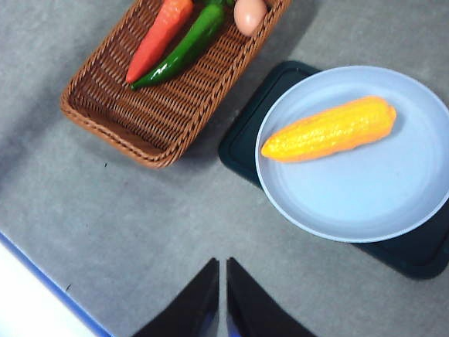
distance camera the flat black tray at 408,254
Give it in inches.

roughly 13.3 in

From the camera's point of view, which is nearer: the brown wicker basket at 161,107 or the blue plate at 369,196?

the blue plate

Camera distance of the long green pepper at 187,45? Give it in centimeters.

roughly 45.4 cm

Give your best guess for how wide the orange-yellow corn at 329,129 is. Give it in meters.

roughly 0.044 m

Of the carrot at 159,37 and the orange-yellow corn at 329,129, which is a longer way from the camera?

the carrot

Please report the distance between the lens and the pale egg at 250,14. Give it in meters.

roughly 0.431 m

